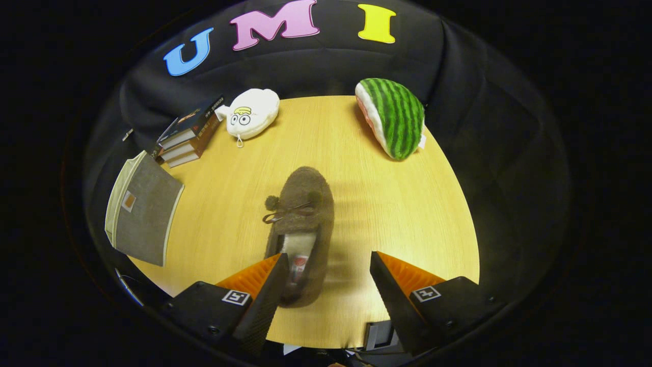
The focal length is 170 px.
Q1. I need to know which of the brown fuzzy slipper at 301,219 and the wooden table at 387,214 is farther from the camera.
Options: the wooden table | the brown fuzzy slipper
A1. the wooden table

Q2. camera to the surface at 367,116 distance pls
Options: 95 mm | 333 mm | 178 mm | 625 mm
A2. 333 mm

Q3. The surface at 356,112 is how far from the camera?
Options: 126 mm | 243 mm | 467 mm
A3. 467 mm

